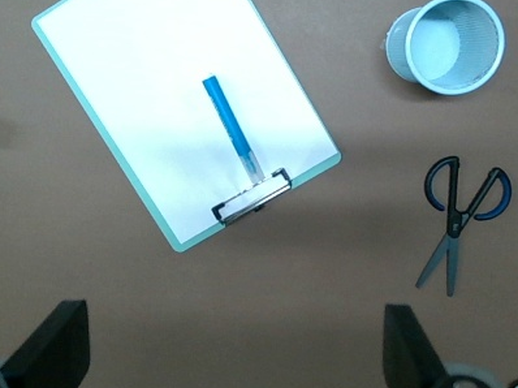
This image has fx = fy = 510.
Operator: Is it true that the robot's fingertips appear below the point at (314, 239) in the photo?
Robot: yes
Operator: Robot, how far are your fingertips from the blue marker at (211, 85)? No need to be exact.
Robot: approximately 40 cm
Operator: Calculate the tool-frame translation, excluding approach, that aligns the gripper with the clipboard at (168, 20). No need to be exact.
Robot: 10 cm to the left, 14 cm up
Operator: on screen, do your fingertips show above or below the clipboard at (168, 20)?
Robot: below
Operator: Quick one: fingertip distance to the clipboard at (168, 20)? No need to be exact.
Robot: approximately 44 cm
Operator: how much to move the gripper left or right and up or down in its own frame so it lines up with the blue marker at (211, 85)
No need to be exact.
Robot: 5 cm to the left, 7 cm up
